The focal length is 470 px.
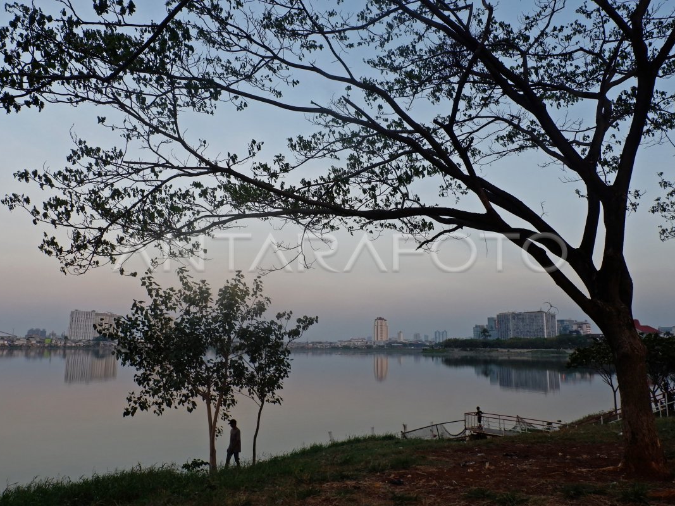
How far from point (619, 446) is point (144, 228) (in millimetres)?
7617

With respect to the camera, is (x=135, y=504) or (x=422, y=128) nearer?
(x=135, y=504)

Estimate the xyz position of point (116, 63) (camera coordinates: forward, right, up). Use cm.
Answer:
(489, -228, 195)

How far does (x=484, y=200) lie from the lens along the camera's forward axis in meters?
5.73

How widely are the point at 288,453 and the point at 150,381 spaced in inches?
218

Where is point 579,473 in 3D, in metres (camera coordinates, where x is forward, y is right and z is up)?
(5.51, 2.81, -2.57)

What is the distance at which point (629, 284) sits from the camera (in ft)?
19.7

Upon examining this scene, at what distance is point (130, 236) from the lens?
5887mm

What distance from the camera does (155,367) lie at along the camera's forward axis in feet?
35.1

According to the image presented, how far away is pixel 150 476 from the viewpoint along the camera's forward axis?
259 inches

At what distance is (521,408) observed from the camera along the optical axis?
3516 centimetres

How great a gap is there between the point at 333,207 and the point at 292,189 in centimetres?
130

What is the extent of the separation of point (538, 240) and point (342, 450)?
22.7ft

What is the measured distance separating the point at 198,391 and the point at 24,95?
7626 millimetres

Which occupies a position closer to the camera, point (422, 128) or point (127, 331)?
point (422, 128)

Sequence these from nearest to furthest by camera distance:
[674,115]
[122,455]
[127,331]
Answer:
[674,115] → [127,331] → [122,455]

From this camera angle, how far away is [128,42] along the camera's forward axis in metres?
4.83

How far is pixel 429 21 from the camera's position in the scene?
20.7 feet

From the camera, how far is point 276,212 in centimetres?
615

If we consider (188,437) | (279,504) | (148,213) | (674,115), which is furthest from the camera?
(188,437)

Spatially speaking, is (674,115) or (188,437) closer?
(674,115)

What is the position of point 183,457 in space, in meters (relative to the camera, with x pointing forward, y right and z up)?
(21.85, -7.07, -9.41)

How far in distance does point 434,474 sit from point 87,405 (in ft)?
125
